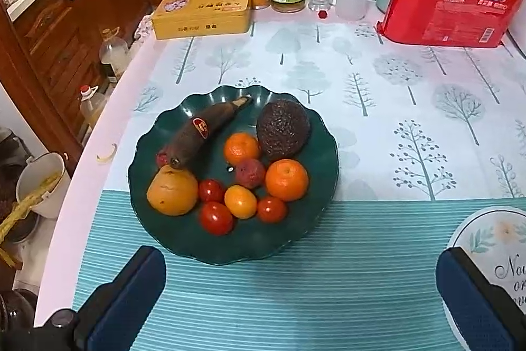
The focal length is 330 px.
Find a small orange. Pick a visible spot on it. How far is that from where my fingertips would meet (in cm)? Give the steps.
Where the fingertips would meet: pixel (296, 243), depth ≈ 13.1 cm
Small orange: pixel (285, 179), depth ≈ 32.7 cm
Forward = object depth - fingertip depth = 32.7 - 13.1 = 19.6 cm
Right of the fingertips ≈ -1.1 cm
Down from the fingertips ≈ -1.3 cm
Distance = √(forward² + right² + down²) = √(19.6² + (-1.1)² + (-1.3)²) = 19.7 cm
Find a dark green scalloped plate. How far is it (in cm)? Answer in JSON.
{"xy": [253, 239], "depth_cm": 31.4}
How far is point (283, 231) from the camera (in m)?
0.317
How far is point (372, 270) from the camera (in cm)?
30.8
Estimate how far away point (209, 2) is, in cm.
53.7
